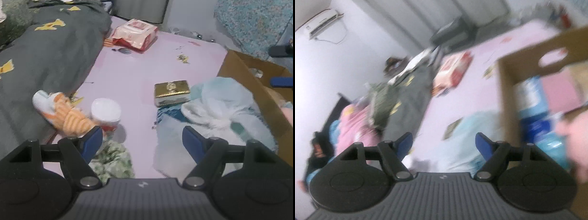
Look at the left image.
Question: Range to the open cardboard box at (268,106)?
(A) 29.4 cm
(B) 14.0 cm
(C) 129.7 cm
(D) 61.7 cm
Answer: (A) 29.4 cm

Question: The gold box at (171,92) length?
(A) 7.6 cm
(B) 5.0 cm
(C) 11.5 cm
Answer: (A) 7.6 cm

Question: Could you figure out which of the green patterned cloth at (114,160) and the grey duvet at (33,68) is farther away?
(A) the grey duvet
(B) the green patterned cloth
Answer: (A) the grey duvet

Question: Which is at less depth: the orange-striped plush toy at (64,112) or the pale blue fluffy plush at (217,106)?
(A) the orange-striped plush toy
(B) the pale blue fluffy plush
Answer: (A) the orange-striped plush toy

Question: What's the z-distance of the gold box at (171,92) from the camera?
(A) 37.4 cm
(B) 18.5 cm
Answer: (A) 37.4 cm

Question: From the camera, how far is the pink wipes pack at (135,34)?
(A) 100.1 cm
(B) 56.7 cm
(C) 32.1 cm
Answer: (B) 56.7 cm

